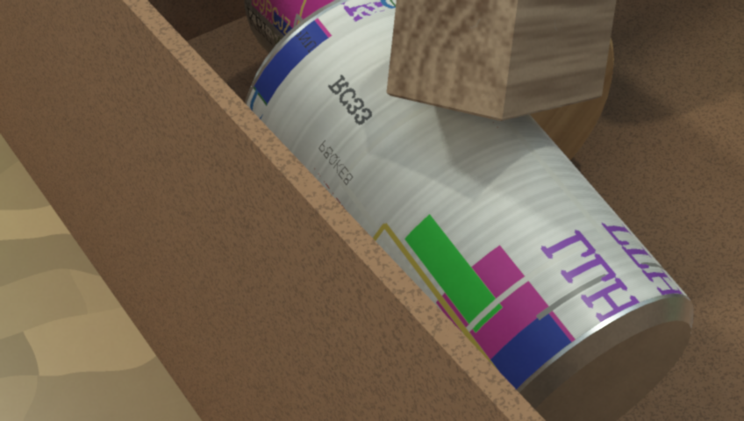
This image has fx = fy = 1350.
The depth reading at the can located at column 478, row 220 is 32.1 cm.
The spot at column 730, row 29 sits 52.2 cm from the camera.
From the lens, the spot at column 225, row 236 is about 28.8 cm away.
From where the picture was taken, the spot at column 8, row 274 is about 46.1 cm away.
